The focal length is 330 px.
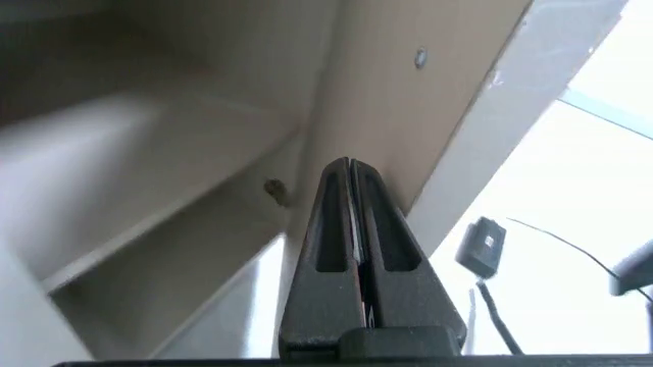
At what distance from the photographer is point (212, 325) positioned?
66.8 cm

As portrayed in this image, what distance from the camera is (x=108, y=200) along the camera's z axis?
1.158ft

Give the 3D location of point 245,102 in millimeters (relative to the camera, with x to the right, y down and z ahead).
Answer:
(-134, -143, 550)

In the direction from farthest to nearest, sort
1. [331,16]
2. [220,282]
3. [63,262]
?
[220,282] > [331,16] > [63,262]

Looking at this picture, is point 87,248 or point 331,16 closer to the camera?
point 87,248

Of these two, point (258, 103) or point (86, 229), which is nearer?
point (86, 229)

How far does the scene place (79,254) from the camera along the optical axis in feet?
1.004

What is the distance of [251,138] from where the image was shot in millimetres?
492

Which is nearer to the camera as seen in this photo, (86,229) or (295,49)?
(86,229)

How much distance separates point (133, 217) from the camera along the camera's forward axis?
0.348 meters

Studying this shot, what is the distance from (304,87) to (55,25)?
45.5 cm

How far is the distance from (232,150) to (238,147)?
0.040 feet

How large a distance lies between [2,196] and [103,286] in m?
0.280

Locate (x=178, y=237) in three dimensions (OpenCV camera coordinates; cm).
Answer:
(-29.0, 9.5, 64.7)

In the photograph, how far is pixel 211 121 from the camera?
49.3 cm

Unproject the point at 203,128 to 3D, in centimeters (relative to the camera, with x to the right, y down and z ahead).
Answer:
(-17.7, -8.6, 47.7)

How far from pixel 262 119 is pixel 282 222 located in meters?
0.265

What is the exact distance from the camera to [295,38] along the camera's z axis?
468 mm

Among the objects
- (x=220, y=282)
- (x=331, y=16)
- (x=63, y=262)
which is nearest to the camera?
(x=63, y=262)

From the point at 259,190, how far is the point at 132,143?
0.298 m

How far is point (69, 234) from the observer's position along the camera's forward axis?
1.033ft

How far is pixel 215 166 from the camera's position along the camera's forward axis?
1.414 feet

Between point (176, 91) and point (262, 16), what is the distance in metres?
0.180
